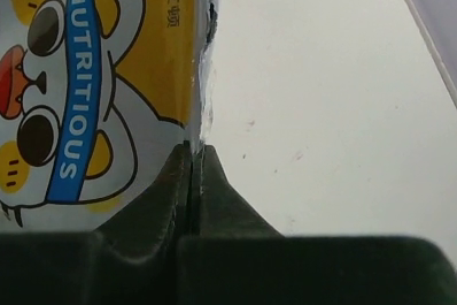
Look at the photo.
how much left or right till im lined up with the pet food pouch at pixel (82, 33)
Roughly is fine. Reply in plain English.
With respect to the gripper tips, the lateral displacement of the pet food pouch at pixel (82, 33) is 2 inches to the left.
I'd like the distance from the camera to the pet food pouch at pixel (82, 33). Roughly is fine. Reply in plain English.
The distance from the camera to the pet food pouch at pixel (82, 33) comes out to 8 inches.
